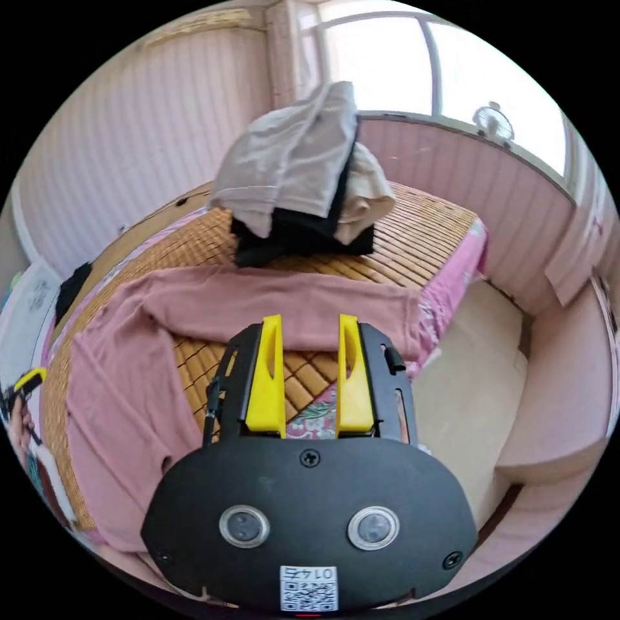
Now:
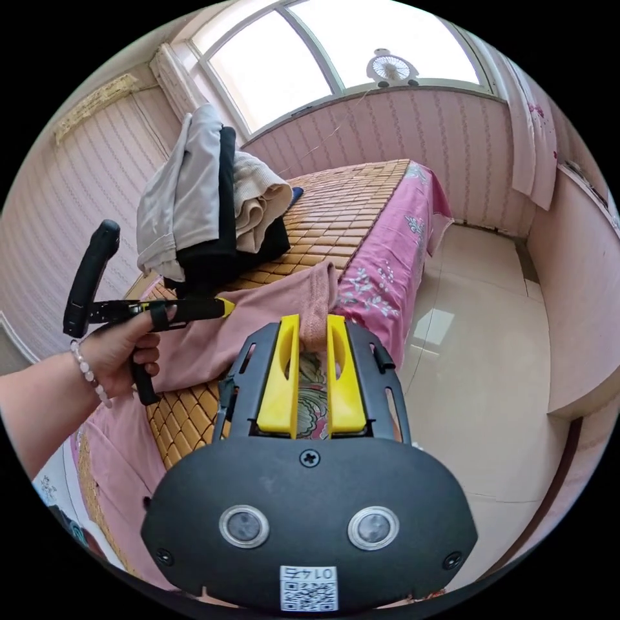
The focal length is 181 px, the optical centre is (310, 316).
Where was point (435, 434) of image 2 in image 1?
hidden
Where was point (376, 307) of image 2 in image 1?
[429, 332]
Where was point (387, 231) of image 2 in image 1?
[449, 277]
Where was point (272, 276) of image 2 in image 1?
[351, 272]
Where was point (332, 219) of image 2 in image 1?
[408, 243]
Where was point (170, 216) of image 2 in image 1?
[283, 171]
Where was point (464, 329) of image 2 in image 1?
[454, 371]
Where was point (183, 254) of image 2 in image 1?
[281, 213]
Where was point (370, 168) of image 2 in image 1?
[442, 205]
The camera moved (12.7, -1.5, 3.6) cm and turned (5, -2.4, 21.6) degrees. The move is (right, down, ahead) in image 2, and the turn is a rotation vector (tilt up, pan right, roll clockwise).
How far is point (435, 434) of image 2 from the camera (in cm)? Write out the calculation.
Match in image 1: hidden, so can't triangulate
Estimated depth ≈ 46.4 cm
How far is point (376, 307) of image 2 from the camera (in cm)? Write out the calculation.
Match in image 1: (429, 332)
Lens distortion: too large to triangulate
Estimated depth ≈ 21.7 cm
